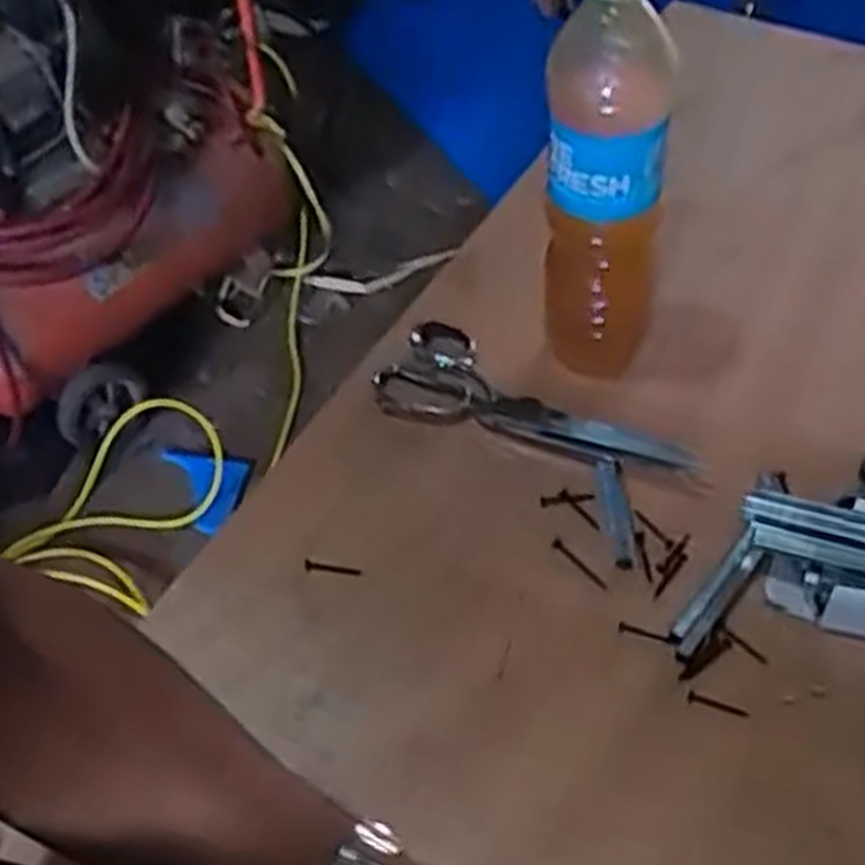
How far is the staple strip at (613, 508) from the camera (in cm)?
67.4
